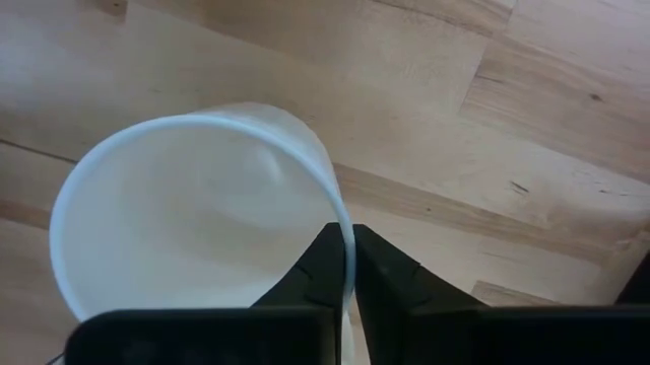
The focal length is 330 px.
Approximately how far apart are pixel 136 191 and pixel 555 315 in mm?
124

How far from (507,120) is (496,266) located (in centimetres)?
9.1

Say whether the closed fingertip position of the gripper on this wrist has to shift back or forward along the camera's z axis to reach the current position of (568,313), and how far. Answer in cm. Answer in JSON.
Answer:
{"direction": "back", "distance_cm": 7.3}

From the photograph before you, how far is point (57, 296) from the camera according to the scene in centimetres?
19.9

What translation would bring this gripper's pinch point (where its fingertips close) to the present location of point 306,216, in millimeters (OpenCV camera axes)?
(-18, -2, 43)

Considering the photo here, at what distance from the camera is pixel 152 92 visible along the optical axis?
0.549 feet

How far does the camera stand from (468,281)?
0.682 ft

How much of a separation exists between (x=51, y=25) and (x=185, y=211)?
0.376ft

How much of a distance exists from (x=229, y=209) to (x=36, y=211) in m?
0.122

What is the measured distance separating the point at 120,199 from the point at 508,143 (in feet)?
0.617

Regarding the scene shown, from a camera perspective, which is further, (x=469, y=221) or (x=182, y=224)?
(x=469, y=221)

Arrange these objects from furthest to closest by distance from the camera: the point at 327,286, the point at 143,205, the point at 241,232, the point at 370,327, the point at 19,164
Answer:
the point at 19,164, the point at 241,232, the point at 143,205, the point at 370,327, the point at 327,286

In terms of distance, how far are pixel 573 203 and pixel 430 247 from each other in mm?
89

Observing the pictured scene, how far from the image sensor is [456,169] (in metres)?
0.186

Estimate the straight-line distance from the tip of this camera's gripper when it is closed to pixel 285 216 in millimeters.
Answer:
54

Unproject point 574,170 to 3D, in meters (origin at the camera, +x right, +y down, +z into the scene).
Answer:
(0.145, -0.006, 0.190)

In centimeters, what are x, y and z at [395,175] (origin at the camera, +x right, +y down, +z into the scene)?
(4.0, -0.3, 18.6)

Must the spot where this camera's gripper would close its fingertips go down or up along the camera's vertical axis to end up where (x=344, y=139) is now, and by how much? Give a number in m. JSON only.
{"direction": "up", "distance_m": 0.041}

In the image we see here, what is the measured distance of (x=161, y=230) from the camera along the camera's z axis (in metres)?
0.129

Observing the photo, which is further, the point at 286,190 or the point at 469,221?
the point at 469,221

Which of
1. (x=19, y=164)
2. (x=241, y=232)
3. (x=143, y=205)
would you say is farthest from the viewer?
(x=19, y=164)

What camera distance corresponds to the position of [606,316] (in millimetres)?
36

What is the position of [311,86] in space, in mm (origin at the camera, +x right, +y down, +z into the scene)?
(-6, -48, 170)

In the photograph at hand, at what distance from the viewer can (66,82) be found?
0.539ft

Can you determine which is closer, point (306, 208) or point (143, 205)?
point (143, 205)

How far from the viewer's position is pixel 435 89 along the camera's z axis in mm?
173

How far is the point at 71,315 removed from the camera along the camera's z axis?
0.671 feet
